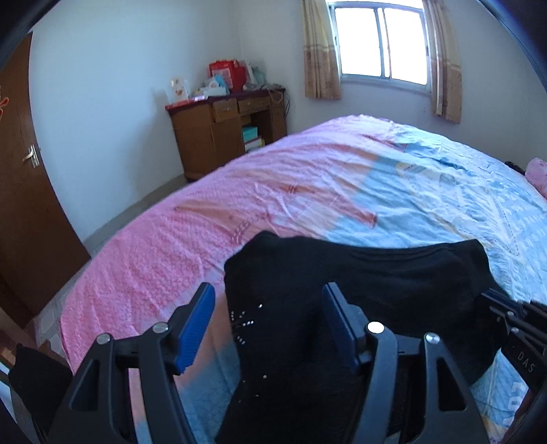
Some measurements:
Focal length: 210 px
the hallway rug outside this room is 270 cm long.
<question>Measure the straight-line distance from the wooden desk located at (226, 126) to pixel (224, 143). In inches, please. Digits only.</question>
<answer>5.5</answer>
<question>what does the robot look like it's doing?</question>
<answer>probably handling or folding dark clothing</answer>
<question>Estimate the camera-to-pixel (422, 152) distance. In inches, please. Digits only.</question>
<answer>20.5</answer>
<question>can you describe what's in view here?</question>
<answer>this is a bedroom with pale walls, seen past dark gripper fingers at the bottom. a bed with a pink, blue and white patterned cover fills most of the view, and a dark piece of clothing is spread on it. behind it there's a brown wooden desk with some items on top, a window with beige curtains, and a brown door on the left.</answer>
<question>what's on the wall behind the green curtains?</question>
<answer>the curtains are beige rather than green, and there's a window between them.</answer>
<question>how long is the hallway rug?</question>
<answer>270 cm</answer>
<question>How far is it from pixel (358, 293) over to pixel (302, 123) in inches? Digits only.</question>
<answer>92.5</answer>
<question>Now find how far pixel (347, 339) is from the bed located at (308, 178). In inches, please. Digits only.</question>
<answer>11.9</answer>
